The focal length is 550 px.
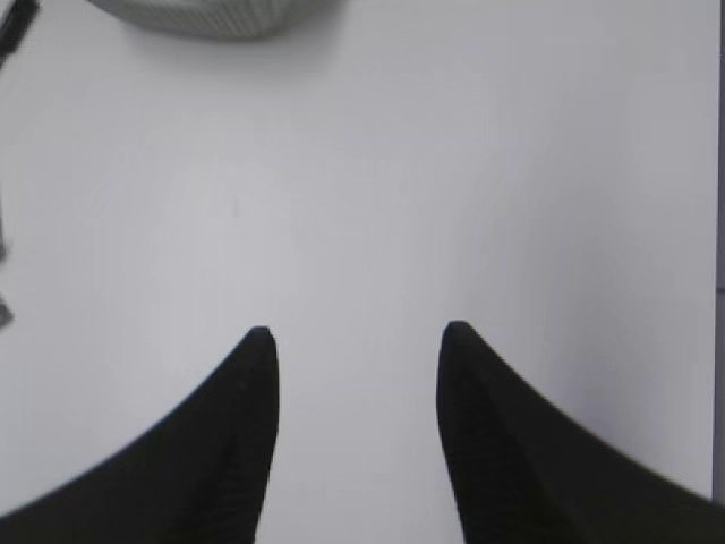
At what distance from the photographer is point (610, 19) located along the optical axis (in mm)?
383

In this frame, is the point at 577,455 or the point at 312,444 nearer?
the point at 577,455

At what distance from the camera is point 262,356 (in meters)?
0.102

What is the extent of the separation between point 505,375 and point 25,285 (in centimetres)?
37.3

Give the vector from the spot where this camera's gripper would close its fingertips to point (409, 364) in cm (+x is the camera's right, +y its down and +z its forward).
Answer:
(3.1, 5.1, 25.3)

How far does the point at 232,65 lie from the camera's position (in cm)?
38.0

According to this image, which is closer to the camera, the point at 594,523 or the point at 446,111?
the point at 594,523

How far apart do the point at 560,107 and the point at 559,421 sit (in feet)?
1.114

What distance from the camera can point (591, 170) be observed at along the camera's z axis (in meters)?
0.380

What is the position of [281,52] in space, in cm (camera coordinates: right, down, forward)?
(-5.7, -13.5, 38.0)

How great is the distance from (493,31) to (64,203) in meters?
0.312

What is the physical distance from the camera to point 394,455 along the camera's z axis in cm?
37.1

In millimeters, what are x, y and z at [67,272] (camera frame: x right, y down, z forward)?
(-198, 14, 373)

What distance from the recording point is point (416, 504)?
37.1 centimetres

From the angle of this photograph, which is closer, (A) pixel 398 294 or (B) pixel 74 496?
(B) pixel 74 496

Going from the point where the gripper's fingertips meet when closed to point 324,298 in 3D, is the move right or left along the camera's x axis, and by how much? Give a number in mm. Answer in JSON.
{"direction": "left", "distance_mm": 26}

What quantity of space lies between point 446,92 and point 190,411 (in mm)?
335

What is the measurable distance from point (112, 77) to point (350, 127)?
0.538 ft

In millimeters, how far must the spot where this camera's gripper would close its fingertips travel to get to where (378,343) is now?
256

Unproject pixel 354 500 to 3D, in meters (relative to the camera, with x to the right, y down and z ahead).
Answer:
(-0.007, 0.165, 0.370)

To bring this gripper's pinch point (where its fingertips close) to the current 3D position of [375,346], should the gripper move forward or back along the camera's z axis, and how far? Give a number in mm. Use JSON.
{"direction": "forward", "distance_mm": 253}

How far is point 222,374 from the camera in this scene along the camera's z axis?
95mm

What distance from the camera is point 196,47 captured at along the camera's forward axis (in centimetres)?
38.0

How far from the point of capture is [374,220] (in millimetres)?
377

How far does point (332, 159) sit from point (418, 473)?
0.715 feet
